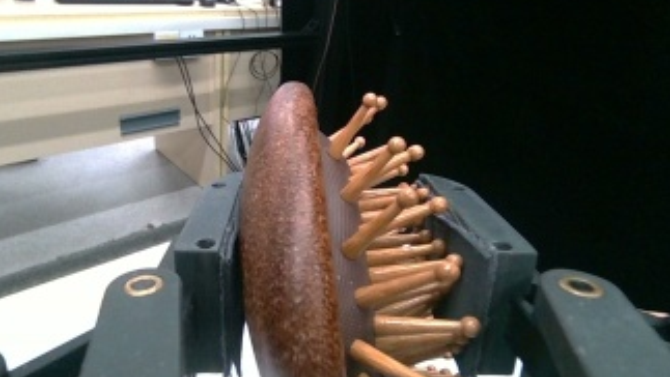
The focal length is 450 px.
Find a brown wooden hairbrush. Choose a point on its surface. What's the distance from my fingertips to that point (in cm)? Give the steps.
Where the fingertips would meet: pixel (327, 213), depth ≈ 11.4 cm
Brown wooden hairbrush: pixel (316, 251), depth ≈ 7.0 cm
Forward = object depth - fingertip depth = 7.0 - 11.4 = -4.4 cm
Right of the fingertips ≈ -0.5 cm
Down from the fingertips ≈ 0.3 cm
Straight-line distance = √(forward² + right² + down²) = √((-4.4)² + (-0.5)² + 0.3²) = 4.4 cm
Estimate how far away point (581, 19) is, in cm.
101.3
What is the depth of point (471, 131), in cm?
131.5
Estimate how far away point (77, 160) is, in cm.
203.4
